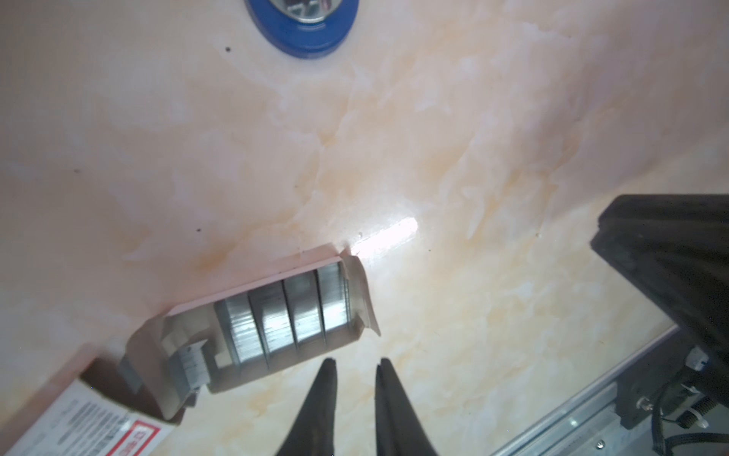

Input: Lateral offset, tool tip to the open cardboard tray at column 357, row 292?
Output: Right 0.2 cm
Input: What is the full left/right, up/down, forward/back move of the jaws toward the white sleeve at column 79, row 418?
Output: Left 9.6 cm / down 0.9 cm / back 0.8 cm
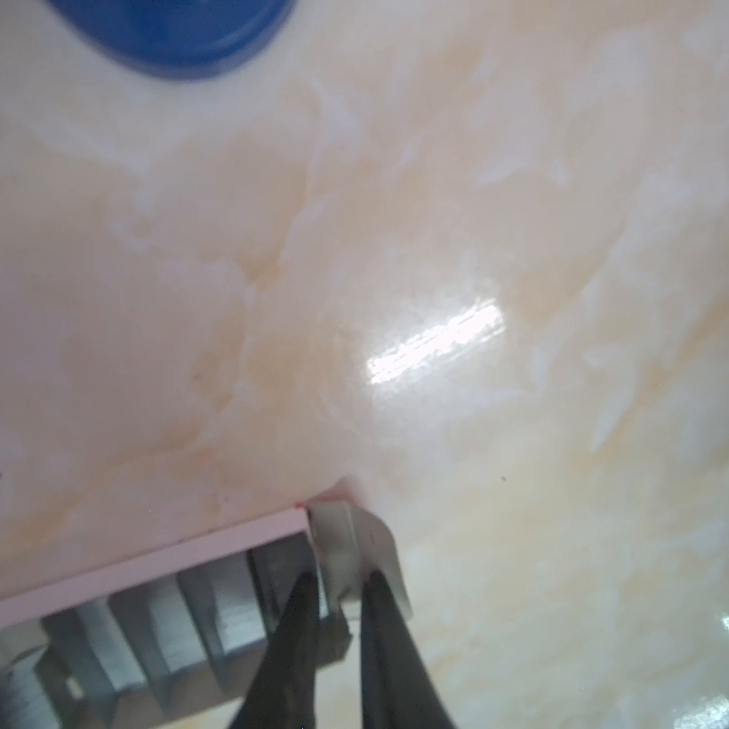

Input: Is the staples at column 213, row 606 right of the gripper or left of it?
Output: Left
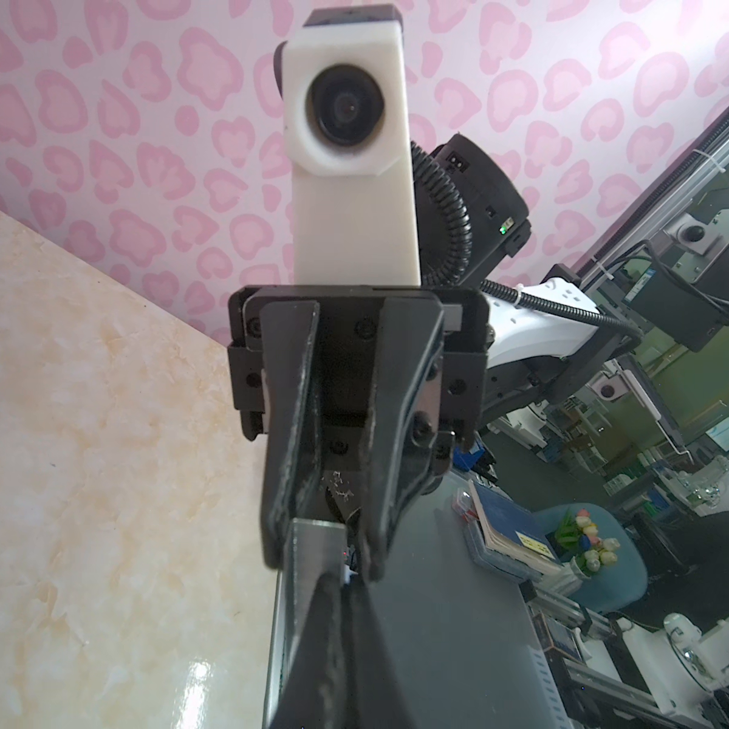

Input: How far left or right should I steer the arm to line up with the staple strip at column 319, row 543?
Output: Left 0.4 cm
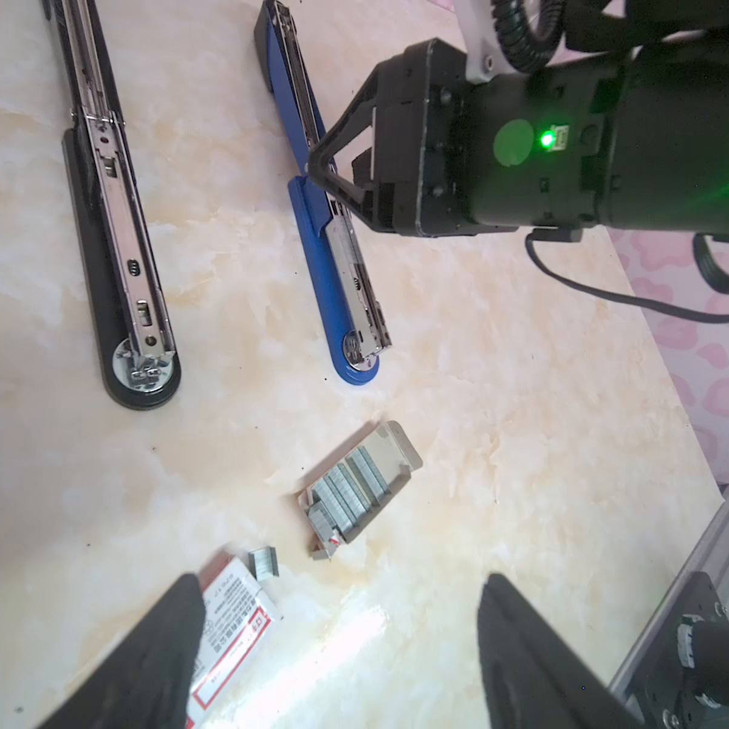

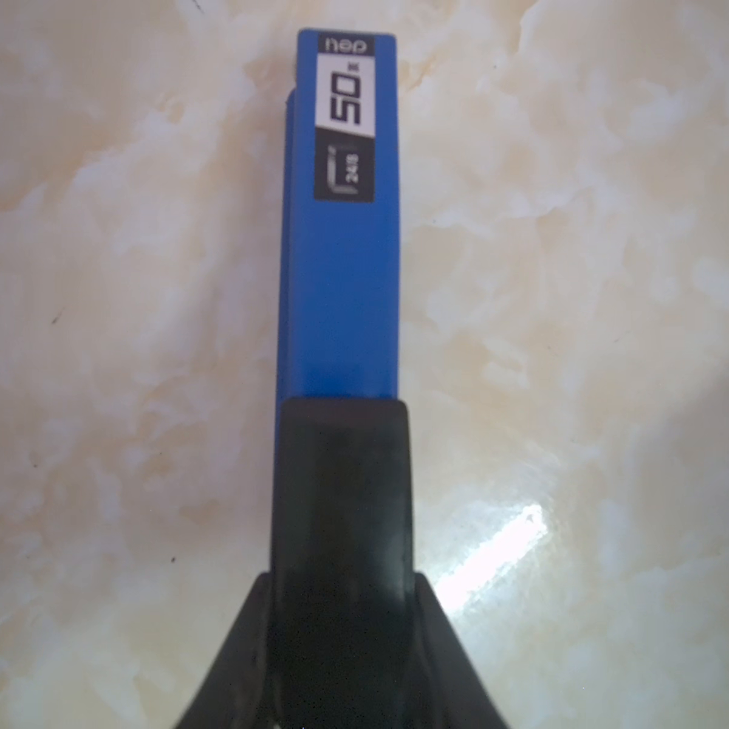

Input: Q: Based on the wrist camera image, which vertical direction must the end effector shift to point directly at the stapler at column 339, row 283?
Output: Up
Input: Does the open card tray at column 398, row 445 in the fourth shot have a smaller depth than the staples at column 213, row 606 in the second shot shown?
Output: No
